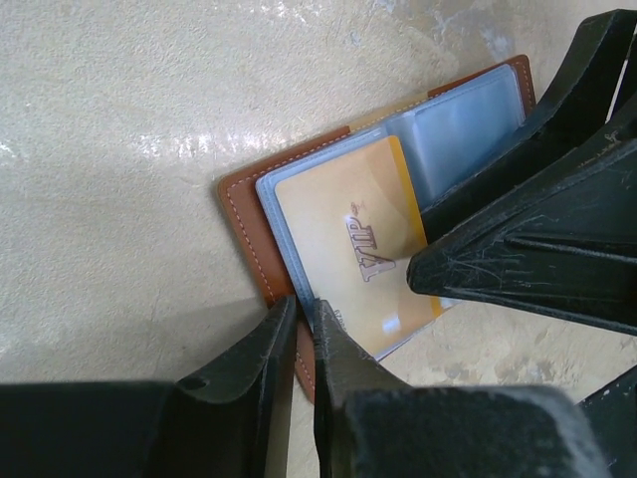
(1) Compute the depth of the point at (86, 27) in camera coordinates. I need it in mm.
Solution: 111 millimetres
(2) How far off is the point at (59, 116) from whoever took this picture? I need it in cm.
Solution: 11.1 centimetres
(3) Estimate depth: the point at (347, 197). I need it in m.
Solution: 0.149 metres
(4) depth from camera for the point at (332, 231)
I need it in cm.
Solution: 14.9 centimetres
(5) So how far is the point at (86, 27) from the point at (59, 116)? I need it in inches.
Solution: 1.1 inches
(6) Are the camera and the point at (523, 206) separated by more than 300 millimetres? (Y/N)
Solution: N
